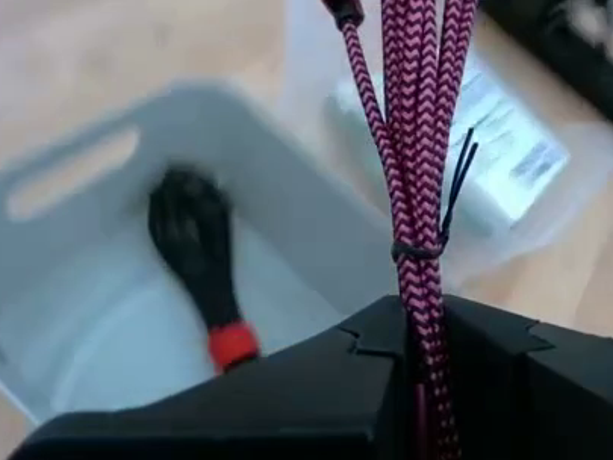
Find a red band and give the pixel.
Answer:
(232,347)

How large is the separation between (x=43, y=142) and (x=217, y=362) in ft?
0.536

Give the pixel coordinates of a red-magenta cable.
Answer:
(413,90)

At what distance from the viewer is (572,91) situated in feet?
1.618

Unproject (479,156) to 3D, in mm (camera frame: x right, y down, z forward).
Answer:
(116, -50, 318)

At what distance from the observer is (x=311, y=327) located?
0.955 feet

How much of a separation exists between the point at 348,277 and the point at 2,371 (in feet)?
0.553

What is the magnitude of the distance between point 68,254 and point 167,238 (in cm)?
5.0

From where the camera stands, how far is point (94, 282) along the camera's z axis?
0.270m

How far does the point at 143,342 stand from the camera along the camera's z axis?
262mm

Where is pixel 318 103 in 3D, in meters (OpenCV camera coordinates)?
(0.010, -0.098, 0.383)

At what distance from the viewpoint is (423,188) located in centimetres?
9.4

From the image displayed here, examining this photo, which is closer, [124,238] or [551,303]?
[124,238]

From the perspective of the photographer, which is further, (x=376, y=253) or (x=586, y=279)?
(x=586, y=279)

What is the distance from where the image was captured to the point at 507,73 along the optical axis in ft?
1.533

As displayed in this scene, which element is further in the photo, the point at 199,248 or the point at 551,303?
the point at 551,303

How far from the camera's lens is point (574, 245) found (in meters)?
0.394

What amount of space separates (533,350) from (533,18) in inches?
19.63

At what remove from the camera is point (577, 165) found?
451 millimetres
